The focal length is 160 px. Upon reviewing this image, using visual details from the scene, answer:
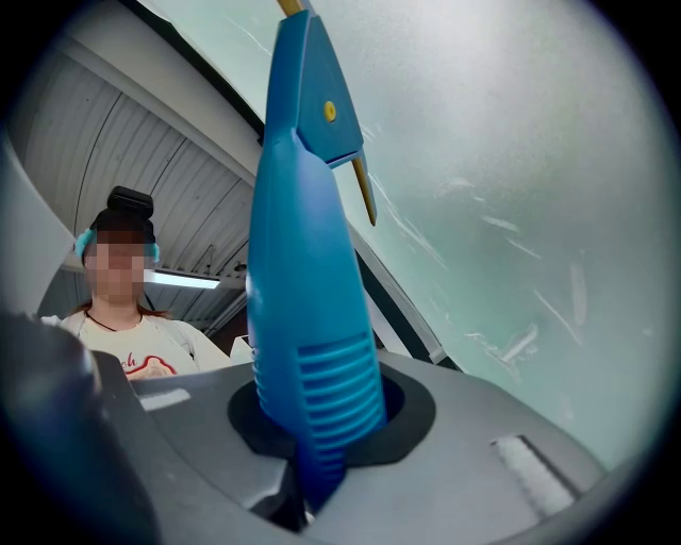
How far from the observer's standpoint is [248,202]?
182.0 cm

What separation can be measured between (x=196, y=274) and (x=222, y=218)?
1162mm

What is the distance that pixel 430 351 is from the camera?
51.5 centimetres

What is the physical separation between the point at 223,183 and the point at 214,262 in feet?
4.516

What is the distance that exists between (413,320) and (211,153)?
70.99 inches

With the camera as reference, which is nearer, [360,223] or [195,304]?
[360,223]

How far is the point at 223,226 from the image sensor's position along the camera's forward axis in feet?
6.052

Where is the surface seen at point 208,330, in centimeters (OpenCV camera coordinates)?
(-311.3, 157.5, 312.1)

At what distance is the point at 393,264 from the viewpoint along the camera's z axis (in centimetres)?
59.7

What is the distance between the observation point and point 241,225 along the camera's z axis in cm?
202.5

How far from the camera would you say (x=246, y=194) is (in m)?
1.708

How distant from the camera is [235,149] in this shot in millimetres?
1031

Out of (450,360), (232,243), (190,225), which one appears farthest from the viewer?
(232,243)

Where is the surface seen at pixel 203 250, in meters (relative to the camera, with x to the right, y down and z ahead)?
(-1.896, -0.207, 1.907)

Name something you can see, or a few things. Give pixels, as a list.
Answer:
- handle [314, 362]

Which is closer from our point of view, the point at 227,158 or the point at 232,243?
the point at 227,158

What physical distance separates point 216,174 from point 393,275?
1.865 m

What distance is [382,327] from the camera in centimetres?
143.0
